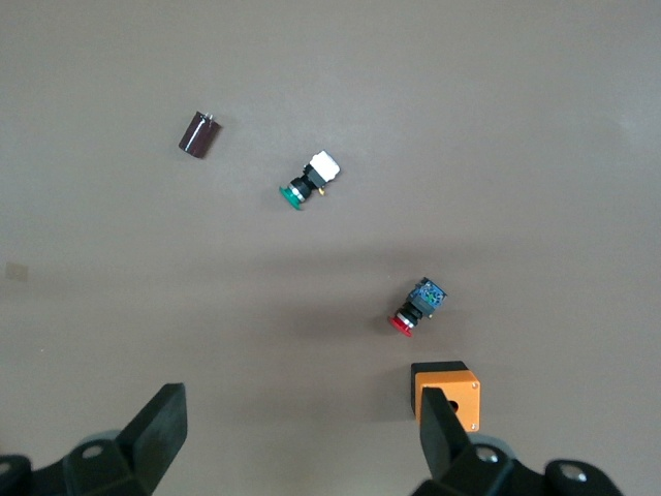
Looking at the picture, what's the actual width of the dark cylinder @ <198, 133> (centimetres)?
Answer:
3.4 centimetres.
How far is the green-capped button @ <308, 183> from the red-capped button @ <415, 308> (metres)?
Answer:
0.219 metres.
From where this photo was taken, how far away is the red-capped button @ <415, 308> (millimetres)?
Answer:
539 millimetres.
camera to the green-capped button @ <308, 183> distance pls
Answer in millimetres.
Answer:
507 millimetres.
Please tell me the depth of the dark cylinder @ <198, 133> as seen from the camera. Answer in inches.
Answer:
19.5 inches.
